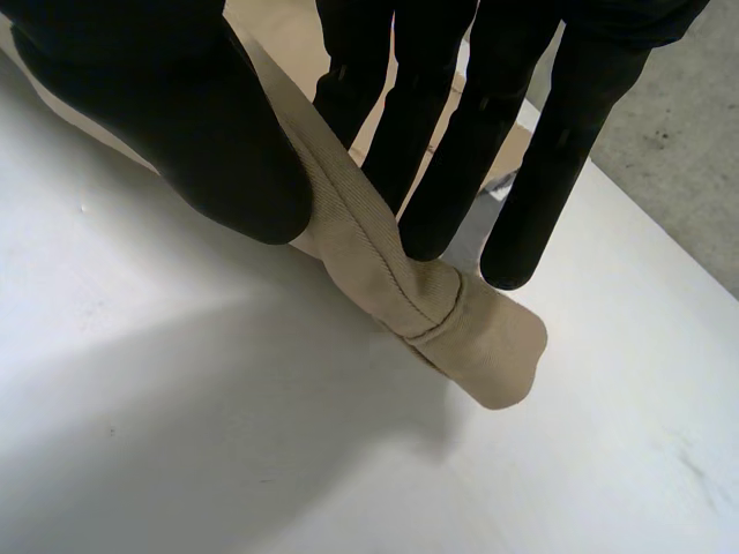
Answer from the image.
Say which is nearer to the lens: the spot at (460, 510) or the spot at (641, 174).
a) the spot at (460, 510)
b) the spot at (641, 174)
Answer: a) the spot at (460, 510)
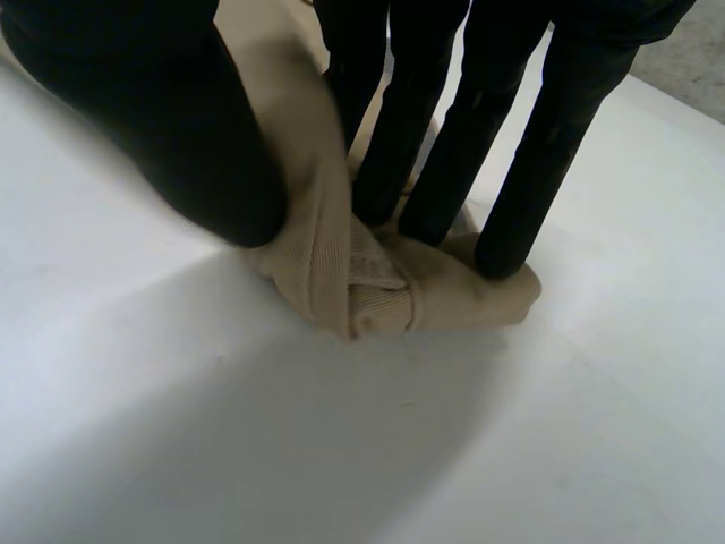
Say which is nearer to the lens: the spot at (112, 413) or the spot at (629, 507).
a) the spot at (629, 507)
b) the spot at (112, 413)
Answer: b) the spot at (112, 413)
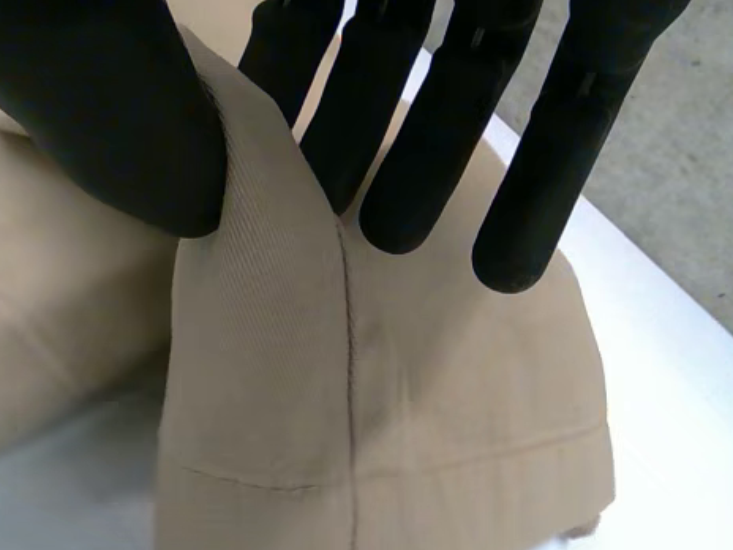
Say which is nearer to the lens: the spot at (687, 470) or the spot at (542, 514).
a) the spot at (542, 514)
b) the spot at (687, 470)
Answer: a) the spot at (542, 514)
